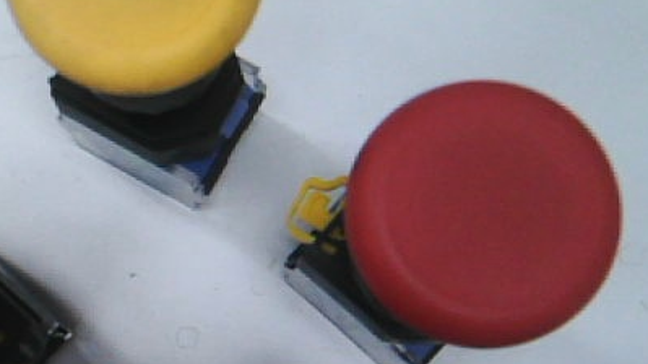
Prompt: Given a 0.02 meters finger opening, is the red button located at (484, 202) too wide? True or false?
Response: true

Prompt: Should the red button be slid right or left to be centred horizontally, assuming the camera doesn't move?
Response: left

